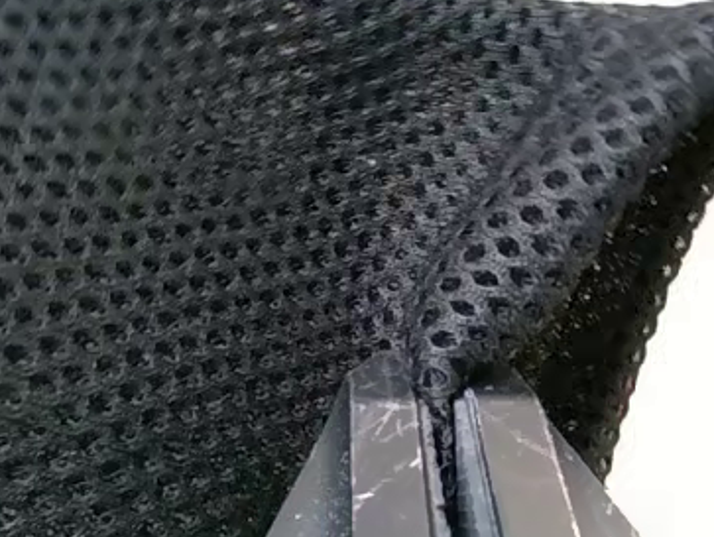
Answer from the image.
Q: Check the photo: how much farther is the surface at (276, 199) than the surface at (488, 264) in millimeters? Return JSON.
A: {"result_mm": 33}
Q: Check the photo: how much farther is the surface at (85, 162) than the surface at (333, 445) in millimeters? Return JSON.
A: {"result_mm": 33}
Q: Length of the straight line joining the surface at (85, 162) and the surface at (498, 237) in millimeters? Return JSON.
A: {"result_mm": 55}
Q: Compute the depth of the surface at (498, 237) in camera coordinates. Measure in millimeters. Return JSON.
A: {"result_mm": 83}
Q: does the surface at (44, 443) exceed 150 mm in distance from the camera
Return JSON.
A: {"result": false}
